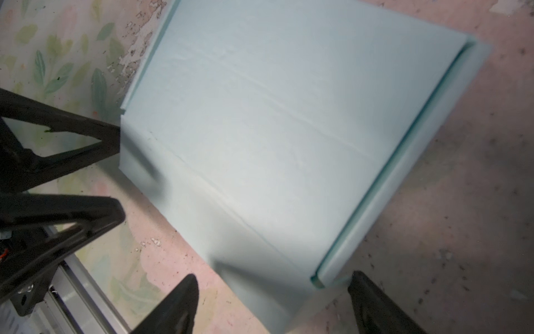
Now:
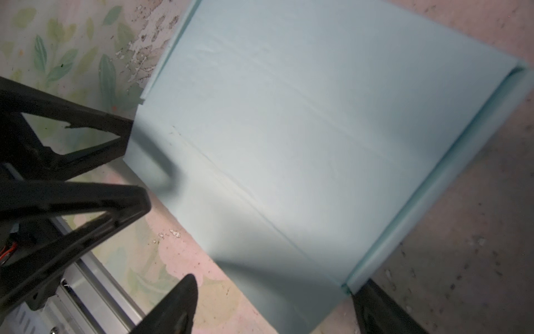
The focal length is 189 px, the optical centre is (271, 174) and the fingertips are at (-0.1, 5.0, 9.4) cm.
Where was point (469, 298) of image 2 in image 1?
[436, 314]
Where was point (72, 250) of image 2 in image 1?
[43, 260]
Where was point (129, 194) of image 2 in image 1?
[100, 205]
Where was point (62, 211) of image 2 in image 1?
[30, 223]
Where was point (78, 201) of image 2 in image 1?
[47, 213]
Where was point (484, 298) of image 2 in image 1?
[452, 314]
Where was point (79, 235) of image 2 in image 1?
[49, 245]
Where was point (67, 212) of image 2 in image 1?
[36, 224]
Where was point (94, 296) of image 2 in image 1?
[80, 303]
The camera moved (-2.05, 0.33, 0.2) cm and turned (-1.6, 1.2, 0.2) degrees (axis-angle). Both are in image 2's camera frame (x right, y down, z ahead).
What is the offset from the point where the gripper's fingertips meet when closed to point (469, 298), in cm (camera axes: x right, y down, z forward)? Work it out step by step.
Match in image 1: (436, 314)
Lens distortion: small
With the camera's turn undone = (436, 314) rotated by (1.6, -1.2, -0.2) degrees = (426, 303)
Disparity in x = 426 - 469 = -43 px
Pixels from centre = 426 - 271 = 155 px
Depth = (focal length * move right - pixels from centre * move ahead) / disparity = (189 * (-2.05) - 155 * 0.2) / (-43) = (-387.45 - 31) / (-43) = -418.45 / (-43) = 9.7 cm
Right of the camera: about 10.3 cm
Down from the camera: about 6.0 cm
Offset = (right, down, depth) - fingertips = (10.3, 6.0, 9.7) - (-0.1, 5.0, 9.4) = (10.4, 1.0, 0.3) cm
Is that point where the fingertips would close? no
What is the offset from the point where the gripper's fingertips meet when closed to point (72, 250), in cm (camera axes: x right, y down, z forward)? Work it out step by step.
Match in image 1: (43, 260)
Lens distortion: small
With the camera's turn undone = (43, 260) rotated by (1.6, -1.2, -0.2) degrees = (36, 257)
Disparity in x = 36 - 72 = -36 px
Pixels from centre = 36 - 271 = -235 px
Depth = (focal length * move right - pixels from centre * move ahead) / disparity = (189 * (-2.05) - (-235) * 0.2) / (-36) = (-387.45 - (-47)) / (-36) = -340.45 / (-36) = 9.5 cm
Right of the camera: about -10.1 cm
Down from the camera: about 3.5 cm
Offset = (right, down, depth) - fingertips = (-10.1, 3.5, 9.5) - (-0.1, 5.0, 9.4) = (-10.0, -1.5, 0.1) cm
Is that point where the fingertips would close? no
